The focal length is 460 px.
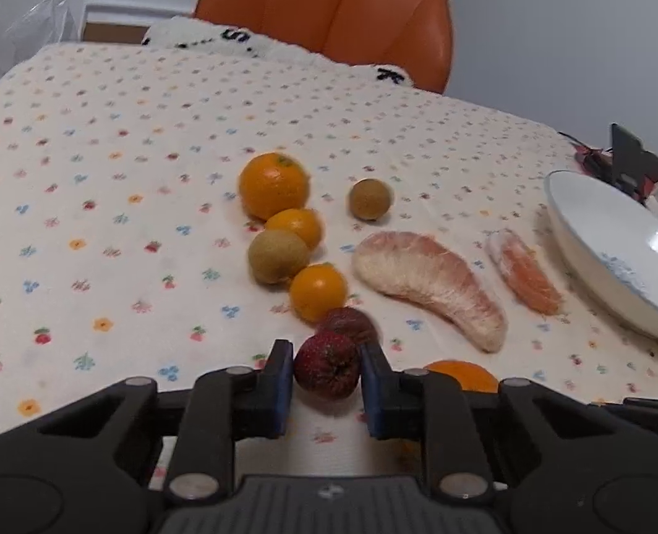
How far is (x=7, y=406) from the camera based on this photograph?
12.6 centimetres

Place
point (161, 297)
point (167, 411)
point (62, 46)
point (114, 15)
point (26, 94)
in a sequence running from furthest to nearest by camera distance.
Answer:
1. point (114, 15)
2. point (62, 46)
3. point (26, 94)
4. point (161, 297)
5. point (167, 411)

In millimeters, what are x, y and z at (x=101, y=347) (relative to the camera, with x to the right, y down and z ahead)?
(-87, 32, 160)

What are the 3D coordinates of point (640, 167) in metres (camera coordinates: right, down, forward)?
(0.422, -0.129, 0.508)

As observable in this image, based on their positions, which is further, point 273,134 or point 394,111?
point 394,111

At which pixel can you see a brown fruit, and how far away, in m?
(278,255), 0.203 m

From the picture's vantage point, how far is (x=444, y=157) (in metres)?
0.397

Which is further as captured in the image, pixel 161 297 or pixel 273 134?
pixel 273 134

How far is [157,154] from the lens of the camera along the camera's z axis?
0.270 metres

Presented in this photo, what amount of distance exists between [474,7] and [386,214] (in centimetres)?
159.8

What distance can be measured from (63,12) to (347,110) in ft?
4.212

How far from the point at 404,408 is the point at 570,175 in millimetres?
347

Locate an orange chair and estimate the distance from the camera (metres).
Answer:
(334,9), 0.775 metres

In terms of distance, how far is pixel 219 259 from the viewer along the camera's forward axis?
0.217 metres

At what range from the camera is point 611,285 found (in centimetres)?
25.5

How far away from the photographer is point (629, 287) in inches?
9.48

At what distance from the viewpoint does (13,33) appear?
3.394ft

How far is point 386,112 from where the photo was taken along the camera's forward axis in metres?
0.450

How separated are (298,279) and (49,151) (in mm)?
181

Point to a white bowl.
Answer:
(581, 225)

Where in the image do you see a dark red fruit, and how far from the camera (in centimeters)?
(349, 327), 17.0 centimeters
